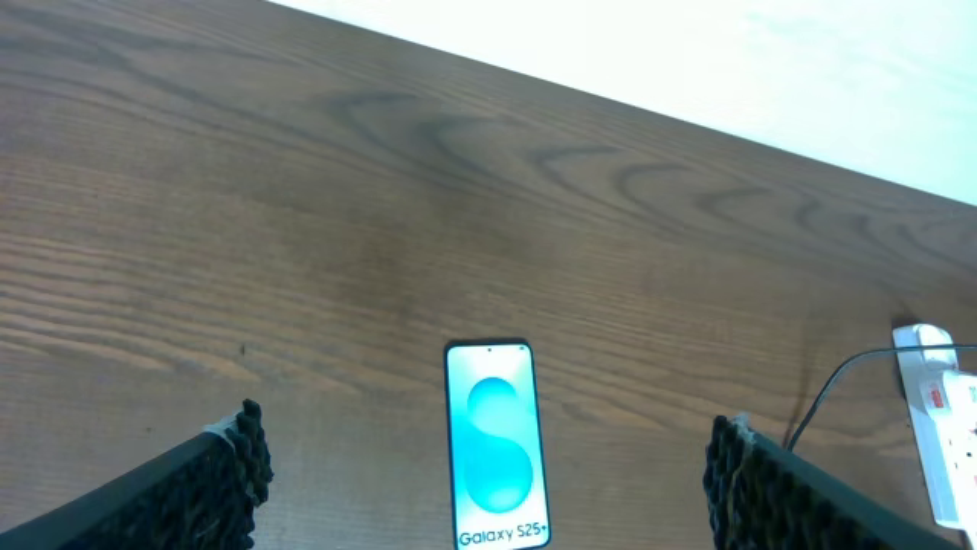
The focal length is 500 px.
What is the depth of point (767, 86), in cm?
52.2
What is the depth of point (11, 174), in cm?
36.1
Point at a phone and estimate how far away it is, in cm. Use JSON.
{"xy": [499, 503], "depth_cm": 37.8}
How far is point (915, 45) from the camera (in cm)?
45.9
